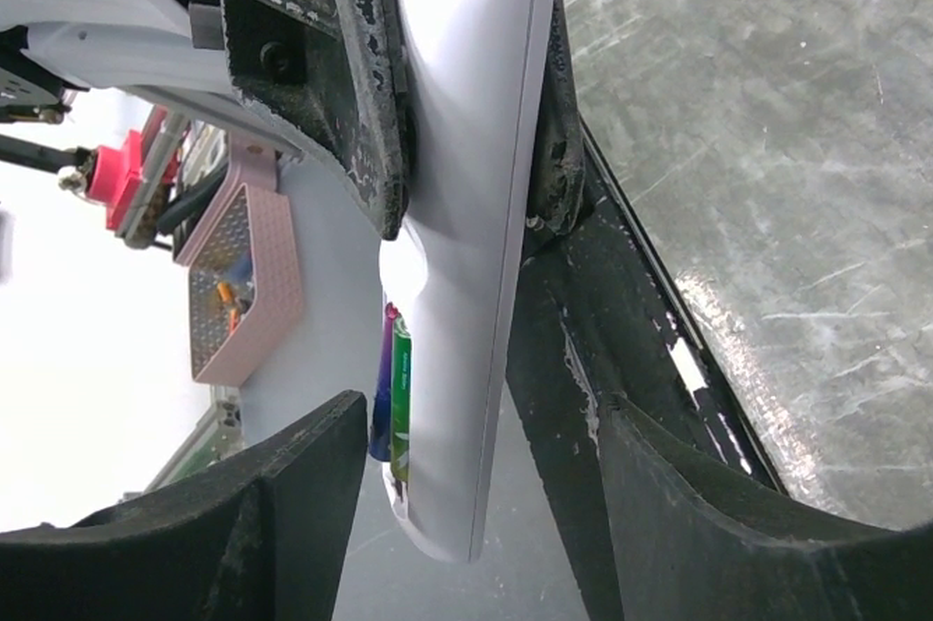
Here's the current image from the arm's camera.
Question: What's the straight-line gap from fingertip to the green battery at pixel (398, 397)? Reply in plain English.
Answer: Straight-line range from the fingertips to the green battery at pixel (398, 397): 23 millimeters.

